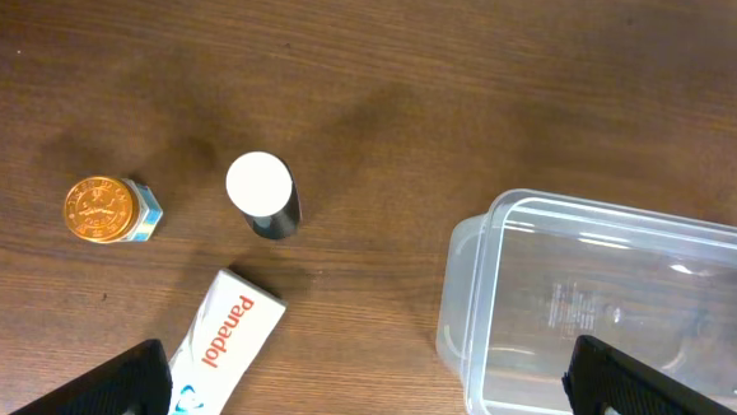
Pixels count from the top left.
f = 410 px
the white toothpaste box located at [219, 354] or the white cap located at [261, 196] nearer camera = The white cap.
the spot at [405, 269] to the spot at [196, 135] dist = 183 millimeters.
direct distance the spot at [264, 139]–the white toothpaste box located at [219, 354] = 153 millimeters.
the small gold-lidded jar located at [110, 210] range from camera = 242 millimeters.
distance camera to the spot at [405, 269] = 314 millimeters.
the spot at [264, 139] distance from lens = 309 millimeters.
